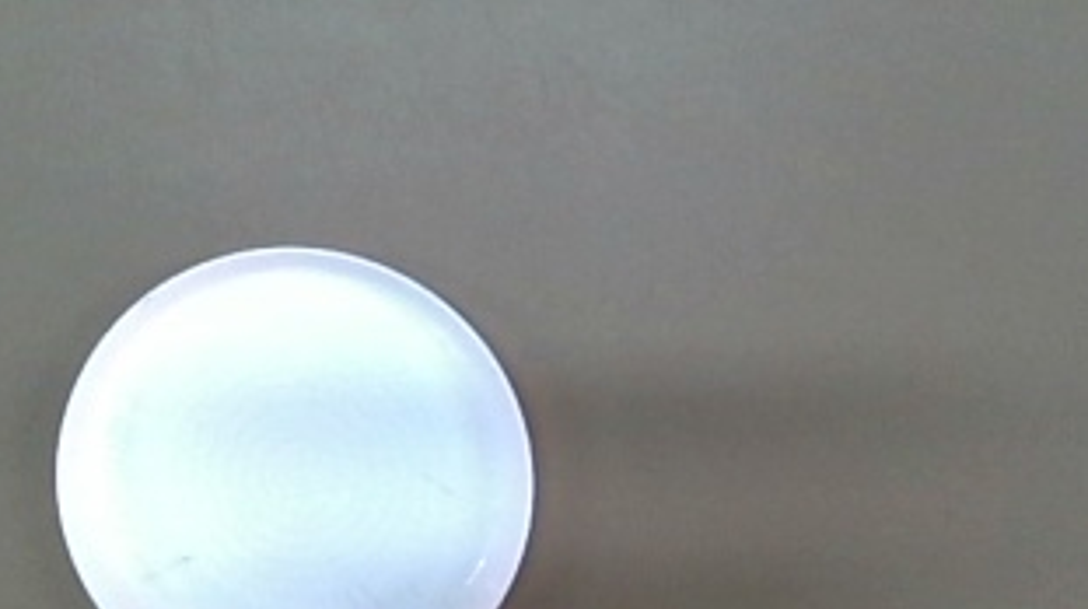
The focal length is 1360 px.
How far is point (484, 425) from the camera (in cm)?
52.5
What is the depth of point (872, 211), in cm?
52.1
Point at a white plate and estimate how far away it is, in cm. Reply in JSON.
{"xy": [295, 449], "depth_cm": 53.6}
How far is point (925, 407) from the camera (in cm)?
53.3
